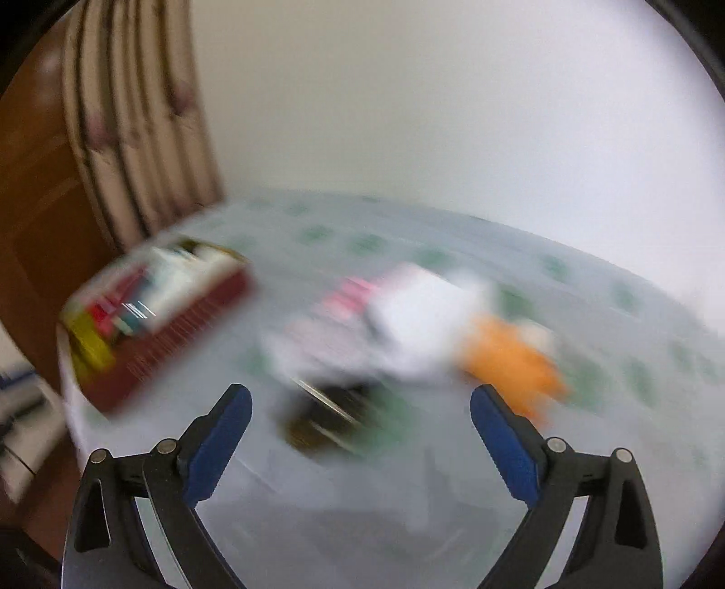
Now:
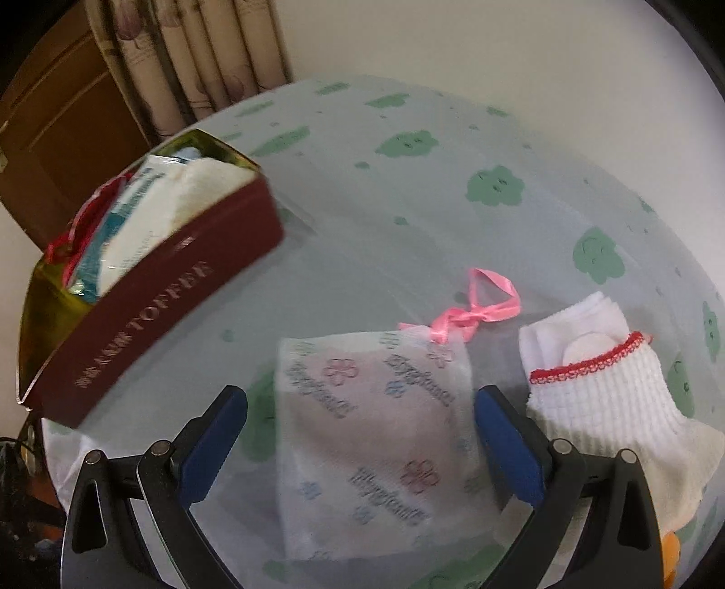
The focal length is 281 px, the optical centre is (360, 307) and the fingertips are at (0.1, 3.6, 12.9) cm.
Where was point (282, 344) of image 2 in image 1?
[272, 348]
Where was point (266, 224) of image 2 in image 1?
[246, 287]
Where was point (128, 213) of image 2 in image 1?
[152, 285]
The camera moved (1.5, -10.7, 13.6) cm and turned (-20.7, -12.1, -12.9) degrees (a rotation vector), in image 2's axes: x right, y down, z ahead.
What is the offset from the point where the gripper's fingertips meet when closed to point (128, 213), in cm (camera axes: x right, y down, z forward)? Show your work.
Same point in image 1: (152, 285)
Lens distortion: too large to triangulate
Depth by eye ≈ 13.9 cm
Right of the camera ≈ -16.4 cm
Down from the camera ≈ -6.7 cm
From the fingertips = (right, down, depth) - fingertips = (-16.4, -6.7, 13.9) - (0.1, 3.6, 12.9) = (-16.5, -10.3, 1.0) cm
Between the fingers? no
